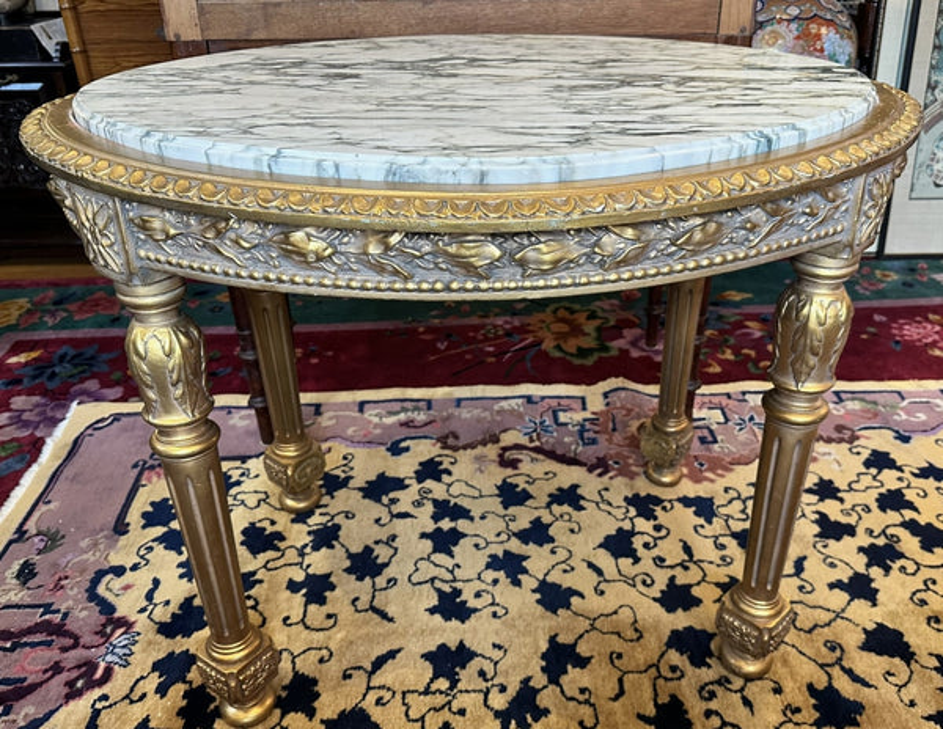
| camera-to-white marble tabletop located at 475,106 distance | 104 cm |
| Distance (the white marble tabletop located at 475,106, the table leg base block located at 752,632) | 62 cm |
| camera-to-table leg base block located at 752,632 distance | 124 cm |
